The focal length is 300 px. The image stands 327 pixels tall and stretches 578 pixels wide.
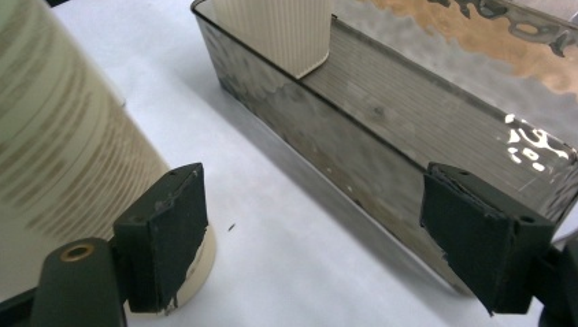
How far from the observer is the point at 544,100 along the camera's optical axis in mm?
214

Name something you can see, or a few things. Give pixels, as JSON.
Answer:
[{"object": "green bottle", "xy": [60, 156]}]

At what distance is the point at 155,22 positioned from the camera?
1.108 feet

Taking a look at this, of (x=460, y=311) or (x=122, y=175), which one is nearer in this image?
(x=122, y=175)

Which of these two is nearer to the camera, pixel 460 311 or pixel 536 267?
pixel 536 267

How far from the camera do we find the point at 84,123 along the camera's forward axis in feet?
0.262

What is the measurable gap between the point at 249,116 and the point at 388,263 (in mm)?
156

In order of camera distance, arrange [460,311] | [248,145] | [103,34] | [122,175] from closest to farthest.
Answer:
[122,175]
[460,311]
[248,145]
[103,34]

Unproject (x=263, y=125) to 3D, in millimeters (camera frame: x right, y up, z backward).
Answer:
(-21, 32, -250)

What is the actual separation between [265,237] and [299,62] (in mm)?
149

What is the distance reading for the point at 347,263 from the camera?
18.7 cm

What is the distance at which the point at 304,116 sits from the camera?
18.5 centimetres

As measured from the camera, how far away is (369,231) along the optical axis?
0.647ft

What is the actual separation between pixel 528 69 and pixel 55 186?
27.7 centimetres

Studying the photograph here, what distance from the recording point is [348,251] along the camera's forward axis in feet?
0.628

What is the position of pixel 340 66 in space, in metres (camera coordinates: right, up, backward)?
(0.049, 0.092, -0.280)

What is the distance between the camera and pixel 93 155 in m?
0.085

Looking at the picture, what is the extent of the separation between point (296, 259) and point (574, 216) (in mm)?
184
